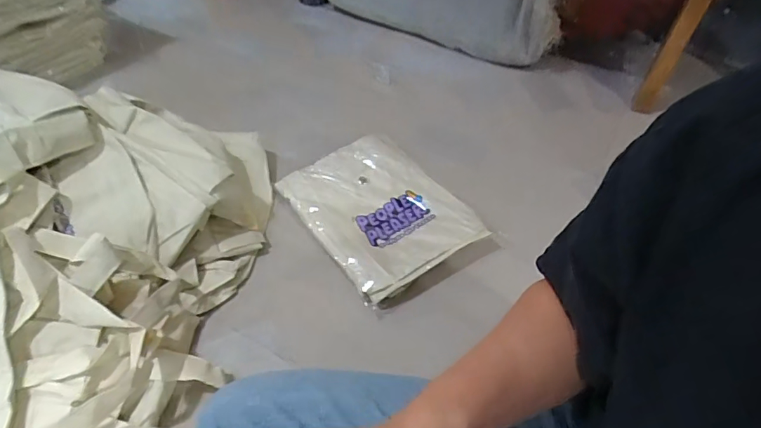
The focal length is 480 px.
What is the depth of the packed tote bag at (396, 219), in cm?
79.4
